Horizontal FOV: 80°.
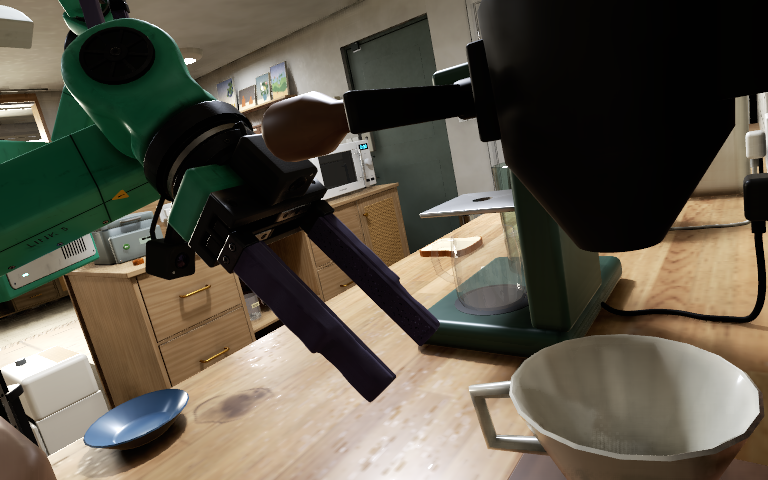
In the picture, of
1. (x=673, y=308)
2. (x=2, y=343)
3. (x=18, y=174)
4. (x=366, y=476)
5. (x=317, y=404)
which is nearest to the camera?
(x=18, y=174)

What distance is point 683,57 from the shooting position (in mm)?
138

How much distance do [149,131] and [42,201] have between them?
0.362 feet

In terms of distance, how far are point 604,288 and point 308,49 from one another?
4.376 metres

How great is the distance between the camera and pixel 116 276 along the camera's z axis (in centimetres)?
162.6

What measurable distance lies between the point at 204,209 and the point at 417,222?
404.6 centimetres

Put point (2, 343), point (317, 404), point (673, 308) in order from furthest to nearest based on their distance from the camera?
point (2, 343)
point (673, 308)
point (317, 404)

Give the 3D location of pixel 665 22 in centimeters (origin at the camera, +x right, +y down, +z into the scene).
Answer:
(8.2, -6.4, 13.5)

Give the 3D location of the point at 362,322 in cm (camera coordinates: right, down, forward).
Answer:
(-3.2, 12.2, 68.1)

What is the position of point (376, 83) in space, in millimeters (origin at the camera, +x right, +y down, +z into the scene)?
(-67, -1390, 4095)

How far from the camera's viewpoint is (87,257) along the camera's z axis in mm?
786

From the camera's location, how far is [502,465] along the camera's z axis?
34.4 centimetres

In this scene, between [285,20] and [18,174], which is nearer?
[18,174]

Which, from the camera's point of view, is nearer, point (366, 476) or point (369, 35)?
point (366, 476)

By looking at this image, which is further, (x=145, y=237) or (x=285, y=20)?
(x=285, y=20)

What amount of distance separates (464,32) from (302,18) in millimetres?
1509

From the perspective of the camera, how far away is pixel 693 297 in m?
0.544

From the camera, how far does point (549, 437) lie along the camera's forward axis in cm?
18.5

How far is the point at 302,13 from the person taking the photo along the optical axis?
3919 mm

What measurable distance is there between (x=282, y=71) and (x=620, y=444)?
487.5 cm

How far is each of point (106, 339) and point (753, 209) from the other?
7.076 ft

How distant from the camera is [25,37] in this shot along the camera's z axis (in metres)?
0.679

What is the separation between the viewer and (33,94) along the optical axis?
15.081ft
